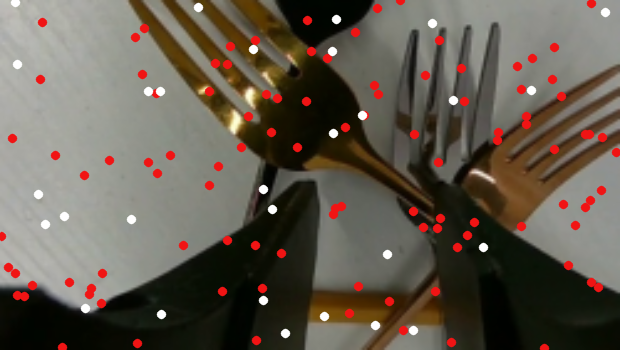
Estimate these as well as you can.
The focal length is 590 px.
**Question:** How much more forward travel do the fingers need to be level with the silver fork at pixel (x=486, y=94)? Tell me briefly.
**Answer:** Roughly 0.9 inches.

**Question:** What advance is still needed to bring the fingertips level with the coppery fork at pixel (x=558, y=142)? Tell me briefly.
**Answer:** Close to 0.7 inches.

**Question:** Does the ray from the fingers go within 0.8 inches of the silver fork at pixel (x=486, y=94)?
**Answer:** no

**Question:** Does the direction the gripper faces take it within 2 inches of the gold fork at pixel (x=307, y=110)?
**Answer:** yes

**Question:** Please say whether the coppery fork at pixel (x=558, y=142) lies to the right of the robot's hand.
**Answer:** yes

